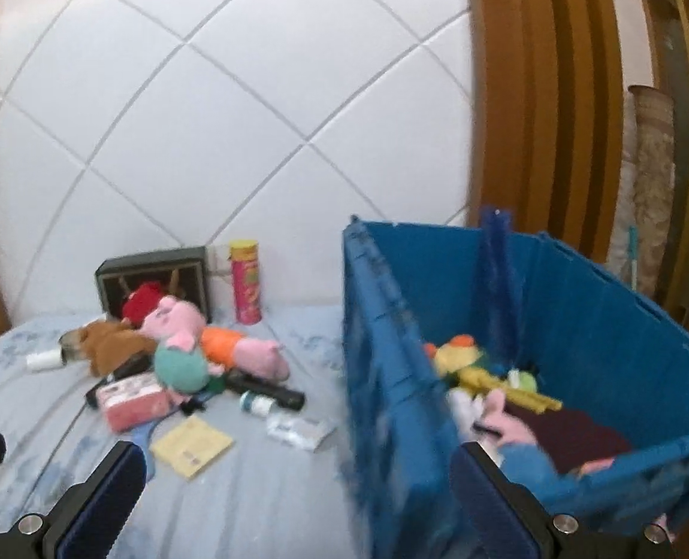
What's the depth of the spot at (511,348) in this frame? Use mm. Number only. 539
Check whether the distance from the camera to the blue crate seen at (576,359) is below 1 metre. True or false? true
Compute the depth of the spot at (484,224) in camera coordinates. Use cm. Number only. 67.8
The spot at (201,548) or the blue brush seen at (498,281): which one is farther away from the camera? blue brush seen at (498,281)
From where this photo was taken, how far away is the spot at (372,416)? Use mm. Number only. 295
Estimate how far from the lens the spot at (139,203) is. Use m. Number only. 0.866
